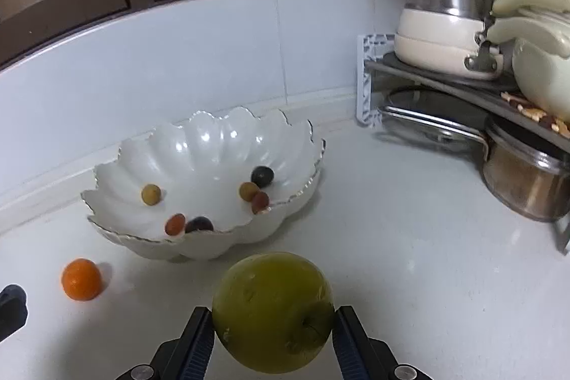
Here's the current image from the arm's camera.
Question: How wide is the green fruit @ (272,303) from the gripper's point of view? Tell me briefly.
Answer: Something like 0.044 m.

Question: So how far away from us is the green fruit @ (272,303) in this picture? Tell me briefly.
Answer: Around 0.102 m.

